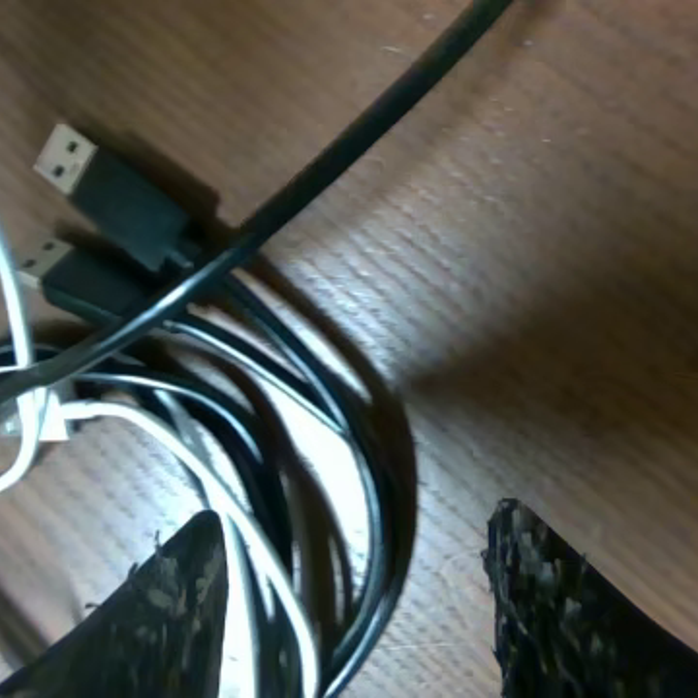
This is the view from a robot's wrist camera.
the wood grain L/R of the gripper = right
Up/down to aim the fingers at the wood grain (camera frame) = up
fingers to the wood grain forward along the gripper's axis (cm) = 3.3
